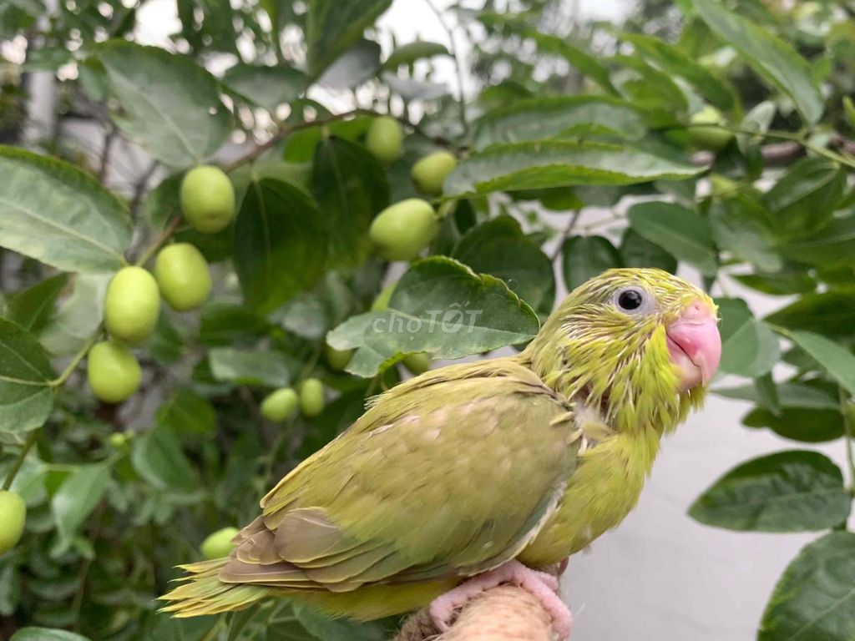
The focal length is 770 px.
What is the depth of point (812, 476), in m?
0.269
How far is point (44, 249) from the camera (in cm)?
21.9
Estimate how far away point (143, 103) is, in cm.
24.7
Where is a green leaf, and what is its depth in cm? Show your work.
Pixel: (560, 169)
Edges: (447, 179), (699, 169)
Size in pixels = √((699 - 447)² + (179 - 169)²) = 252 px
True size ≈ 7.3 cm
Distance from the camera = focal length × true size / size in pixels = 770 × 7.3 / 252 = 22.3 cm
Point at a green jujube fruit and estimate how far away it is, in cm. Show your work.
Pixel: (132, 305)
Edges: (128, 342), (136, 267)
Size in pixels = √((136 - 128)² + (342 - 267)²) = 75 px
True size ≈ 2.2 cm
Distance from the camera = focal length × true size / size in pixels = 770 × 2.2 / 75 = 22.6 cm
